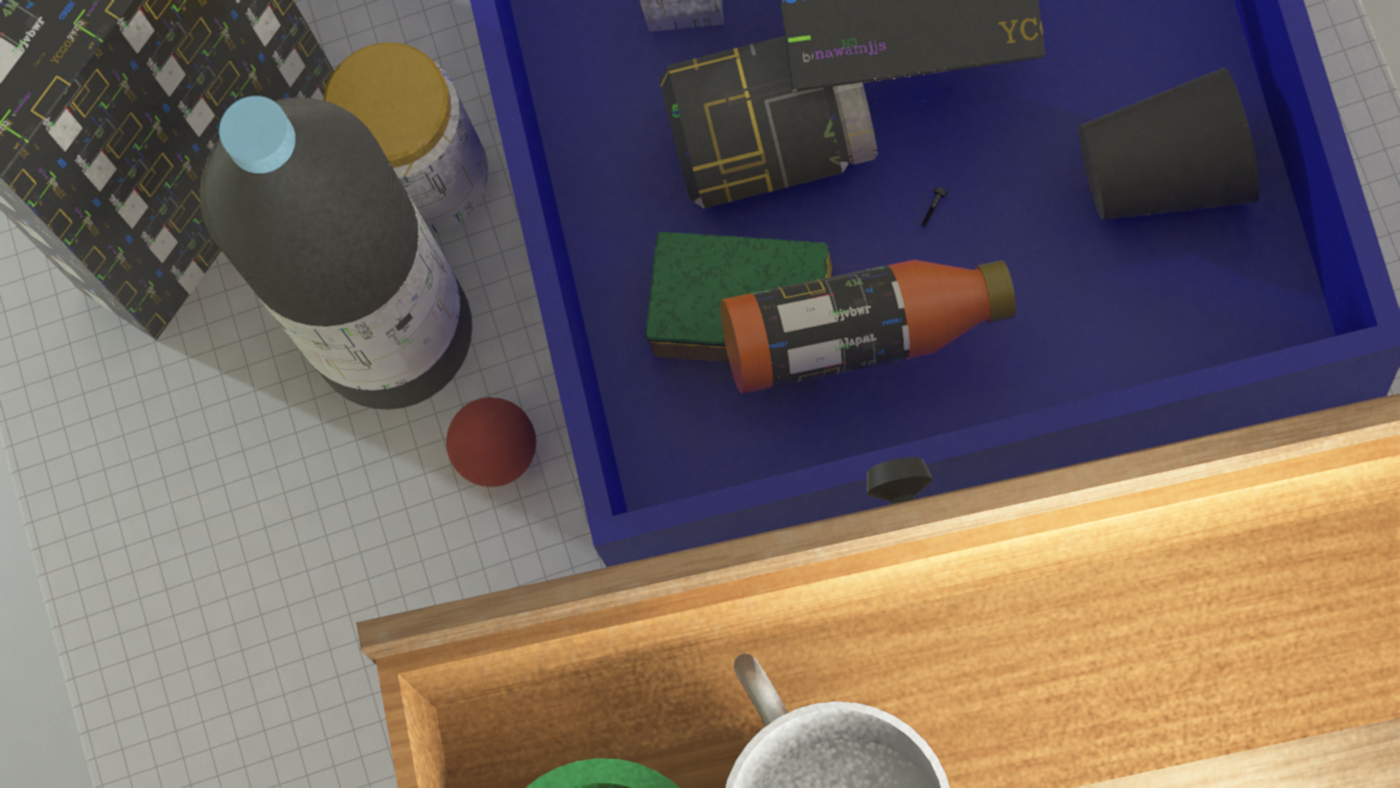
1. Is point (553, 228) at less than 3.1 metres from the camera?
yes
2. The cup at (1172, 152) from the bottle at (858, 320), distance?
0.18 metres
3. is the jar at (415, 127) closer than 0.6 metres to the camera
no
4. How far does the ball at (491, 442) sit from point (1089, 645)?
0.39 metres
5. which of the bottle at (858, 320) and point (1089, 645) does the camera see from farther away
the bottle at (858, 320)
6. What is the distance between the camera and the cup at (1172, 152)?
1.56 metres
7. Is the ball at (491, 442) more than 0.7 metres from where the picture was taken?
yes
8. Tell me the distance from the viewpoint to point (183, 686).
1.61 metres
